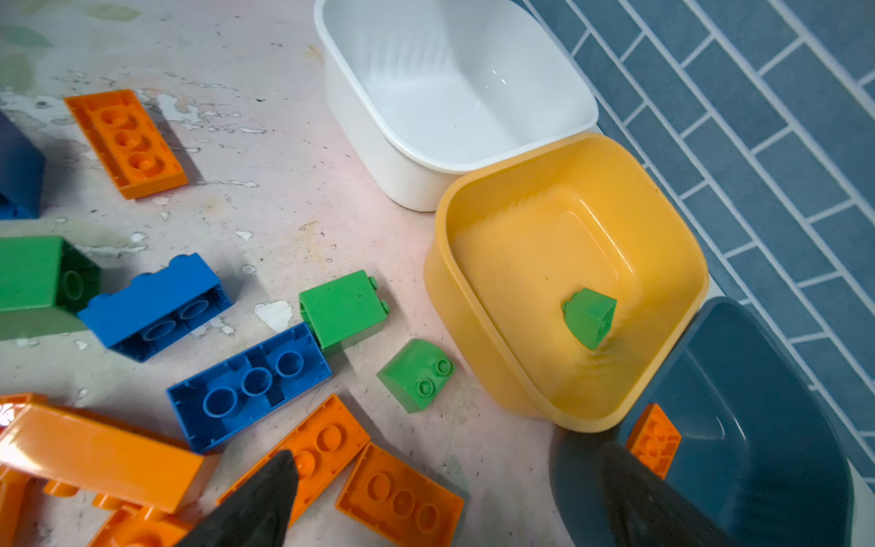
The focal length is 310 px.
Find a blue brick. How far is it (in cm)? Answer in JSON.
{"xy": [138, 320], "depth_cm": 13.7}
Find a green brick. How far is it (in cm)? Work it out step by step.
Position in the image: (414, 377)
Endpoints: (397, 353), (437, 393)
Span in the image = sqrt((437 - 397)^2 + (393 - 353)^2) = 57 px
Real span: about 3.4 cm
Distance = focal length * real span / span in the image = 310 * 3.4 / 57 = 18.5 cm
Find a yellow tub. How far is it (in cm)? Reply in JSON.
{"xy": [560, 221], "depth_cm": 31.7}
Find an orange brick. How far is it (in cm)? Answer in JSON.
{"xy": [390, 498], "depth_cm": 16.8}
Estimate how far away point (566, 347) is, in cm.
25.9
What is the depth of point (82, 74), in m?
0.196
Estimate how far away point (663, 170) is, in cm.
42.7
